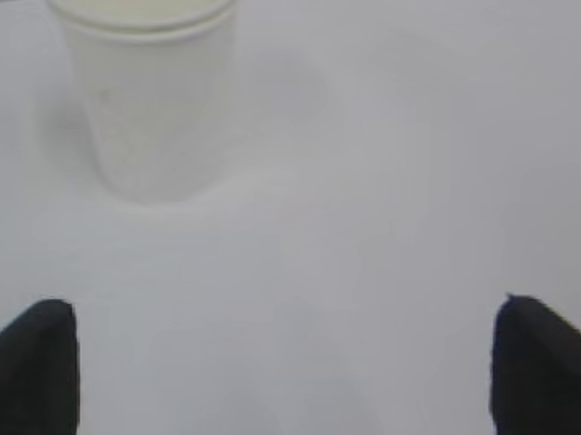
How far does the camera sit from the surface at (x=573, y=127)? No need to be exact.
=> 0.35 m, roughly.
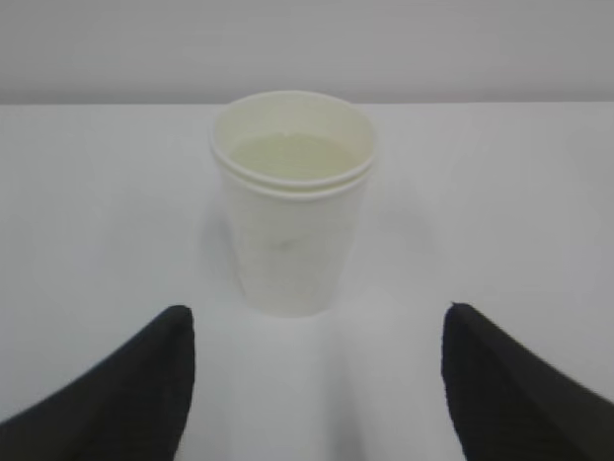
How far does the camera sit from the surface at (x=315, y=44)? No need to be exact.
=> 0.39 m, roughly.
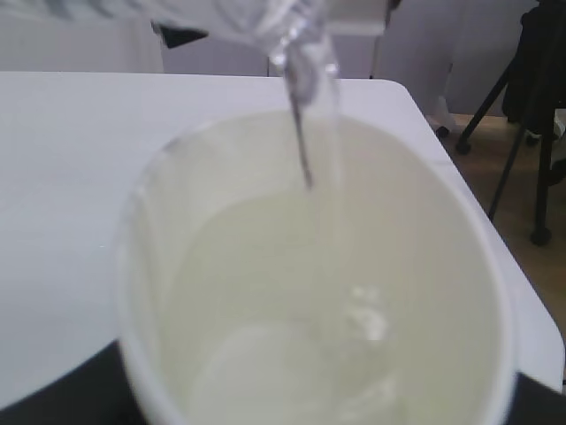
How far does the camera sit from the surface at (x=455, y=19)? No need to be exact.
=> 1.92 m, roughly.
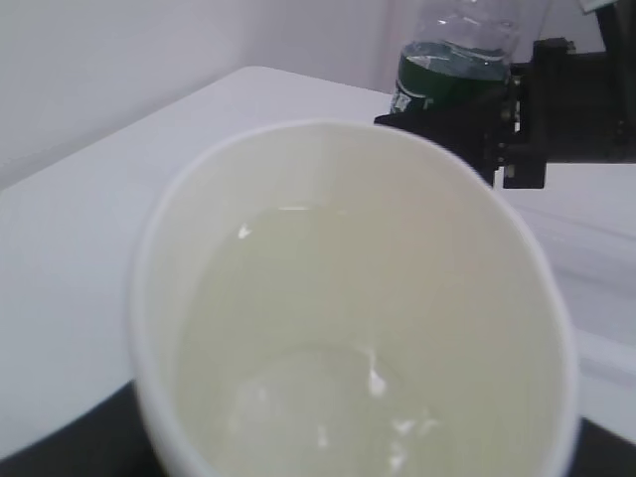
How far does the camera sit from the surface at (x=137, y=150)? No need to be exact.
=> 0.45 m, roughly.
